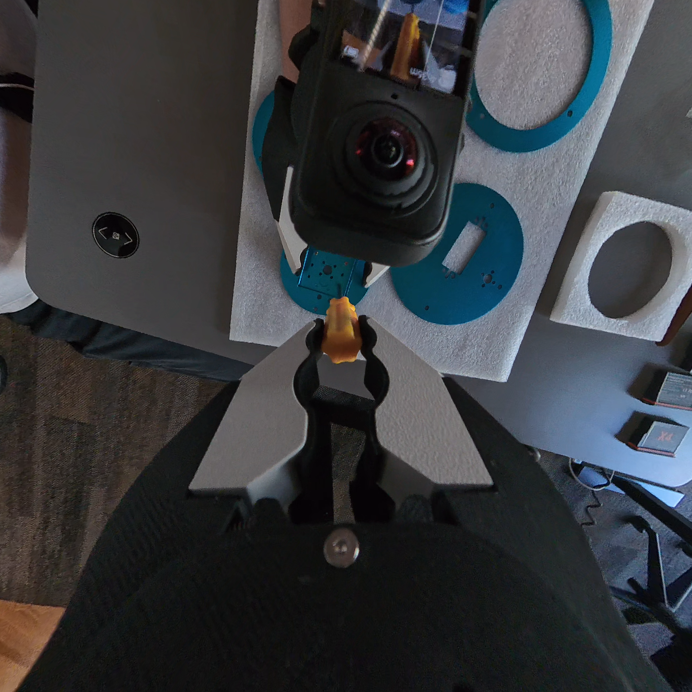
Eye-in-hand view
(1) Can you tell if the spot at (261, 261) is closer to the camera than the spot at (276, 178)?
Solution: no
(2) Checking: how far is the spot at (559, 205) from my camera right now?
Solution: roughly 25.3 centimetres
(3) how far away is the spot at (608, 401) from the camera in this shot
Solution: roughly 32.5 centimetres
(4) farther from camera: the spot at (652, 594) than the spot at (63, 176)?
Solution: yes
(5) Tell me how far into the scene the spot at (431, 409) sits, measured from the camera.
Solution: roughly 8.3 centimetres
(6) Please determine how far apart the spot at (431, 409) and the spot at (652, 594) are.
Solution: roughly 207.4 centimetres
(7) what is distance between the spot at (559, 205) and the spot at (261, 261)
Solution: roughly 26.3 centimetres
